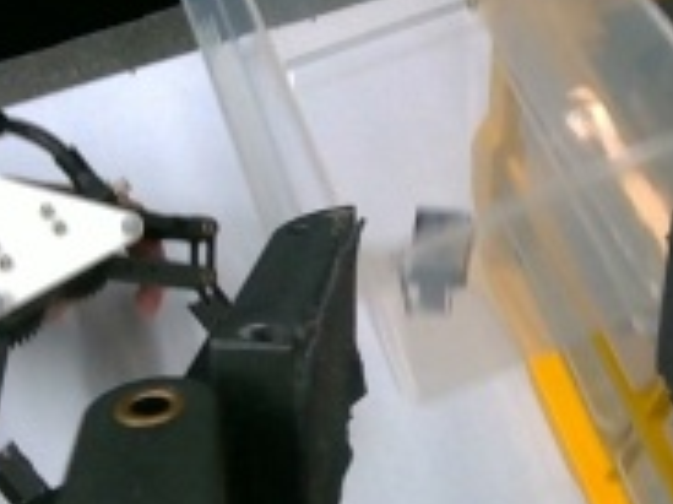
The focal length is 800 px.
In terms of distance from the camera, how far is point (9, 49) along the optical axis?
1190mm

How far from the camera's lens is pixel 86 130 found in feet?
1.713

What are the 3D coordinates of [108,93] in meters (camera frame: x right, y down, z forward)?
(-0.145, -0.103, 0.533)

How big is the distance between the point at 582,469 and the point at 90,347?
0.266 meters

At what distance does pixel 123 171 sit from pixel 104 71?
29.82 inches

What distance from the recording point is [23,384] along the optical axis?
17.73 inches

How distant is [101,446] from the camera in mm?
67

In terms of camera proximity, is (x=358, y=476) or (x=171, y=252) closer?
(x=358, y=476)

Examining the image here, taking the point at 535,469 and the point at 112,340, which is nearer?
the point at 535,469

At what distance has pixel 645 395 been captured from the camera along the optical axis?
0.269 metres

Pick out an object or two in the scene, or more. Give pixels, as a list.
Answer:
- clear drawer (391, 137)

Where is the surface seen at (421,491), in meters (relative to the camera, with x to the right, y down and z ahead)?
(0.042, 0.116, 0.393)

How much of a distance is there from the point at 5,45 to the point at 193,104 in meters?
0.787

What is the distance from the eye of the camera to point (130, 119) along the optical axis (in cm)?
52.2

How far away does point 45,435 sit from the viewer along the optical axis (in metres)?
0.434

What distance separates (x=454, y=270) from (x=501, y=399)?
29.5 cm

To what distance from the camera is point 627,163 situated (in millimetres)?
110

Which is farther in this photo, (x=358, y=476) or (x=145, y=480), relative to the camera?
(x=358, y=476)
